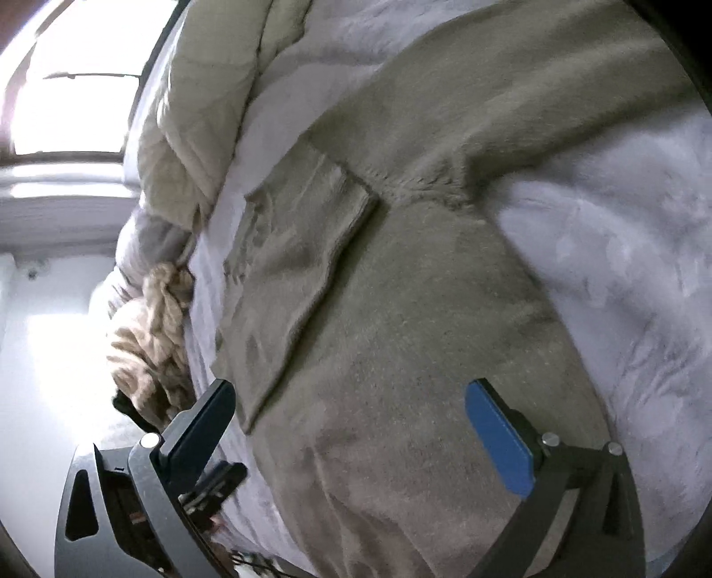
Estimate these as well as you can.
(1) which is nearer, the sweater at [401, 355] or the duvet at [196, 107]
Solution: the sweater
(2) Let me know the depth of the point at [287, 211].
Solution: about 24.7 centimeters
(3) Determine the distance from the point at [491, 511] to the point at [216, 117].
Solution: about 52.0 centimeters
(4) distance from camera to the point at [147, 409]?
Solution: about 60.0 centimeters
(5) Camera-wise, the point at [216, 117] or the point at [496, 192], which is closer?
Solution: the point at [496, 192]
